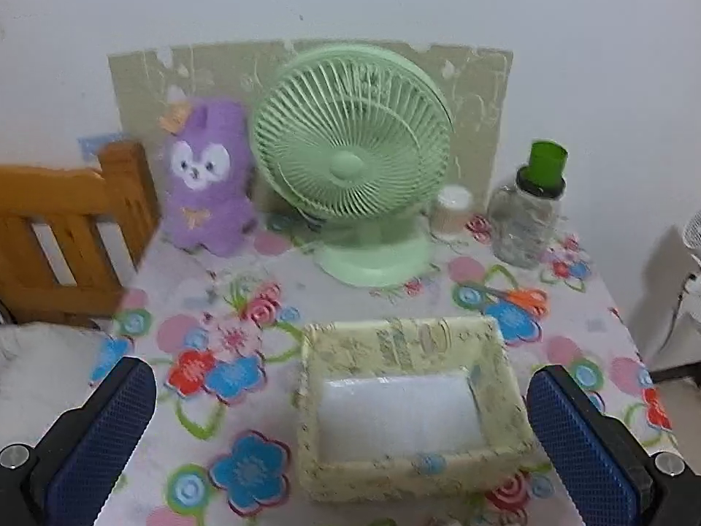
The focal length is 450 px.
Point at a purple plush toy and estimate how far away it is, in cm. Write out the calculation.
Location: (209, 155)
Endpoints: (209, 99), (209, 250)
Size in the image = 250 − 99 = 151 px
Physical size ≈ 22.1 cm
Distance from the camera = focal length × physical size ÷ size in the image = 450 × 22.1 ÷ 151 = 65.9 cm
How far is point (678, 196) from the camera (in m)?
0.723
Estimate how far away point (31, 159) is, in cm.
66.9
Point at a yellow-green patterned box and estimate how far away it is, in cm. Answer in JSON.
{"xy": [461, 347], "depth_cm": 45.0}
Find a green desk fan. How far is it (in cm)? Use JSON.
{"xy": [351, 132], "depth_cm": 42.3}
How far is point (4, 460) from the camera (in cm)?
6.1
